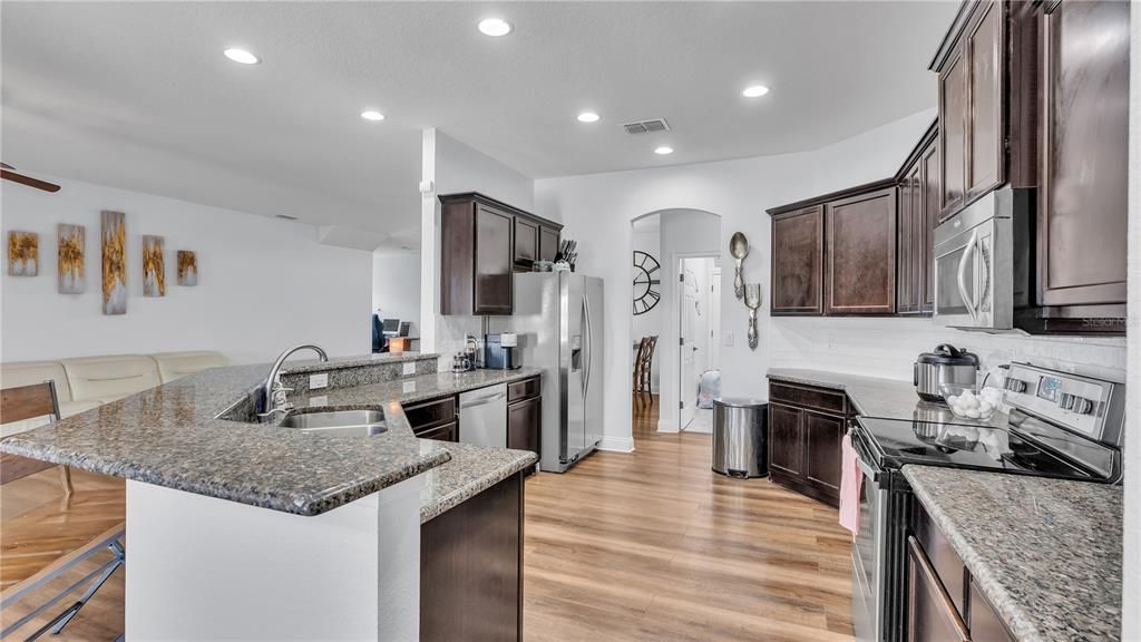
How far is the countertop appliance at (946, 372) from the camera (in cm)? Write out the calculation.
Edges: (912, 373), (978, 372)
True size ≈ 33.0 cm
Size in pixels = √((978 − 912)² + (373 − 372)²) = 66 px
Focal length ≈ 530 px
Distance = focal length × true size ÷ size in pixels = 530 × 33.0 ÷ 66 = 265.0 cm
